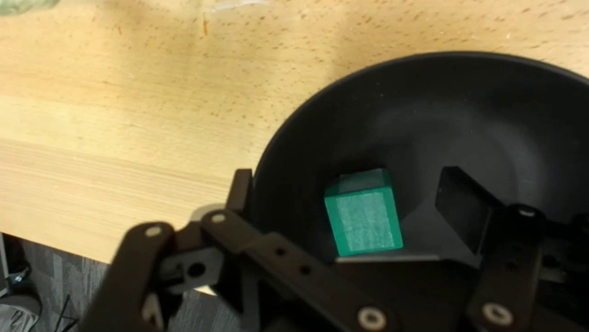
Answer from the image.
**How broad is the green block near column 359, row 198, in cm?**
3.7 centimetres

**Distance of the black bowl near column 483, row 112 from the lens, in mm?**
170 millimetres

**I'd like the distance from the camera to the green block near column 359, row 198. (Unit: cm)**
18.5 centimetres

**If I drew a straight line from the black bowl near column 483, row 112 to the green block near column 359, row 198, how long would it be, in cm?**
7.6 centimetres

